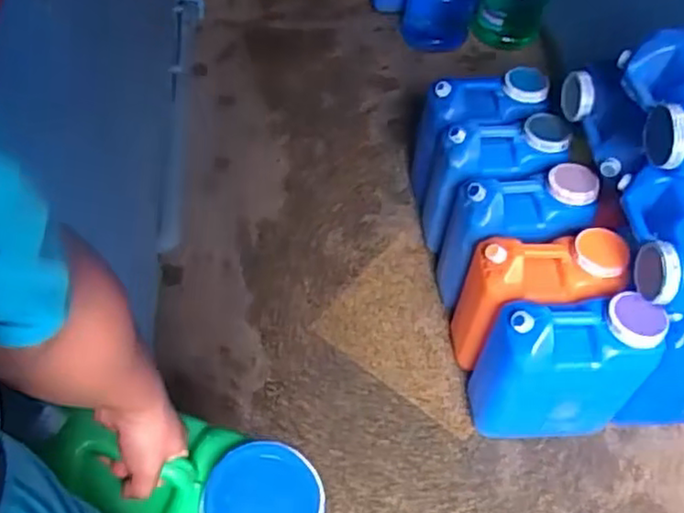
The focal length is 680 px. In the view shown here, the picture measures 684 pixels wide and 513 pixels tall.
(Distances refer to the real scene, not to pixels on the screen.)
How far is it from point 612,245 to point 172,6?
188.0 centimetres

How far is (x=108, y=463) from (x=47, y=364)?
28.6cm

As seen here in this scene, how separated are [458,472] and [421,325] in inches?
16.57

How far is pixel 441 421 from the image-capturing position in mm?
1673

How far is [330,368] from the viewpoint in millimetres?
1738

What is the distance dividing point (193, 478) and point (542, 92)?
4.884 feet

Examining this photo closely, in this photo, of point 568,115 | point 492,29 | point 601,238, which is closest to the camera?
point 601,238

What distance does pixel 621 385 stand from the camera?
1.449 m

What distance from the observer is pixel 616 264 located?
4.862 ft

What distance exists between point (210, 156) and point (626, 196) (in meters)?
1.320

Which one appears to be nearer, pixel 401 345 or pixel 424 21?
pixel 401 345

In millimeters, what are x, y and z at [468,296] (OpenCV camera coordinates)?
(310, 97, 1663)

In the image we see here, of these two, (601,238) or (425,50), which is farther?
(425,50)

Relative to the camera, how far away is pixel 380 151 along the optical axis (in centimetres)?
225.6

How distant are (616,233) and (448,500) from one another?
28.11 inches

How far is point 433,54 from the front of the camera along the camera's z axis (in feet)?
9.197

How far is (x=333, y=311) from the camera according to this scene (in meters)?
1.887

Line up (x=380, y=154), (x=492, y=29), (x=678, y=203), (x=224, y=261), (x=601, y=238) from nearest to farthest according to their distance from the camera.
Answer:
(x=678, y=203) < (x=601, y=238) < (x=224, y=261) < (x=380, y=154) < (x=492, y=29)

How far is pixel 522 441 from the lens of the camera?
1.631 m

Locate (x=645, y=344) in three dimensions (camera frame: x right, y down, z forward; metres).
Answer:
(0.608, 0.177, 1.363)

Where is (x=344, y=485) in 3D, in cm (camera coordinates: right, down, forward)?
(0.5, 52.3, 155.9)

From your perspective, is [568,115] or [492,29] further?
[492,29]

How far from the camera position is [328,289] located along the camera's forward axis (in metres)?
1.958
